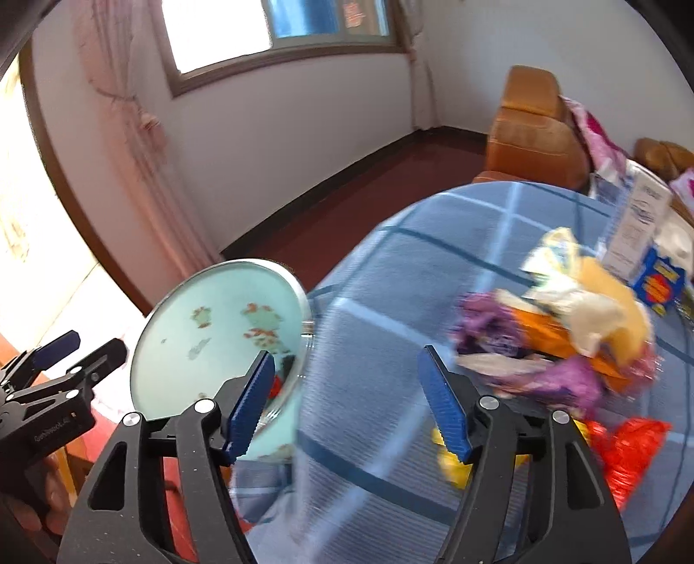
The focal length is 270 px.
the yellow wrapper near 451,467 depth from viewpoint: 12.2 cm
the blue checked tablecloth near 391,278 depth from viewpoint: 22.9 cm
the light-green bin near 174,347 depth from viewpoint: 29.1 cm
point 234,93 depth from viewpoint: 86.7 cm
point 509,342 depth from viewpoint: 15.0 cm
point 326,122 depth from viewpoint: 133.6 cm
